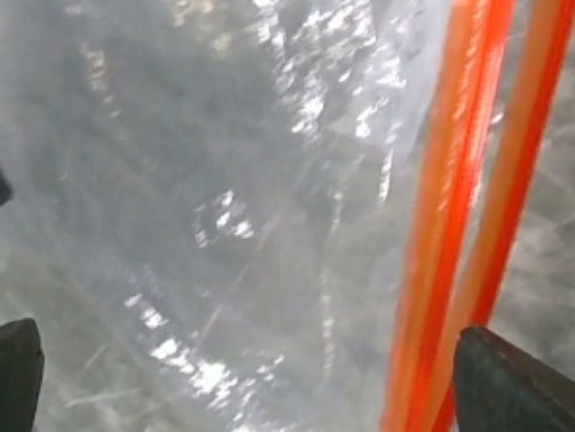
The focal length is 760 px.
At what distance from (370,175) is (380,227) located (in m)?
0.02

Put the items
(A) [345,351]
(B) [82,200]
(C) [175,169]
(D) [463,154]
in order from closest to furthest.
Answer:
1. (D) [463,154]
2. (A) [345,351]
3. (C) [175,169]
4. (B) [82,200]

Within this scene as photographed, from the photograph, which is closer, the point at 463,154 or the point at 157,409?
the point at 463,154

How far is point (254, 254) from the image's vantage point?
28.6 centimetres

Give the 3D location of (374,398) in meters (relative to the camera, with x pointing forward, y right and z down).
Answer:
(0.273, 0.031, 0.066)

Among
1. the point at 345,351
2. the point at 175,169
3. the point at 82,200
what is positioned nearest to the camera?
the point at 345,351

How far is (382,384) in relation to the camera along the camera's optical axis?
0.886 ft

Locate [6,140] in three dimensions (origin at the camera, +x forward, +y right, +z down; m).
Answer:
(0.342, -0.127, -0.034)

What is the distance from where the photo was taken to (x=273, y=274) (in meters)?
0.28

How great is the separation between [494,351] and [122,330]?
233mm

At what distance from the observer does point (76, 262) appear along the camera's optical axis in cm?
33.6

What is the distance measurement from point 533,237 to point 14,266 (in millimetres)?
241

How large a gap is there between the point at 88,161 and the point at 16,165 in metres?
0.04

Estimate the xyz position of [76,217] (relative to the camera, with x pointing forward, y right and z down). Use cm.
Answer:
(33.0, -9.2, 0.1)

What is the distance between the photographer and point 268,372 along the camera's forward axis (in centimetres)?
29.5

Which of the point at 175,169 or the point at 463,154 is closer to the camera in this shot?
the point at 463,154

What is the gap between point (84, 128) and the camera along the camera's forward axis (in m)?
0.32

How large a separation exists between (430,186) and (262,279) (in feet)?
0.42

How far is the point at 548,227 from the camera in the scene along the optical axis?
0.23 meters

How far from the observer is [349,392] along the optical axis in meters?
0.28

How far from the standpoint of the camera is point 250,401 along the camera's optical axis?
0.991 feet

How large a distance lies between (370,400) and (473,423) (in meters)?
0.14
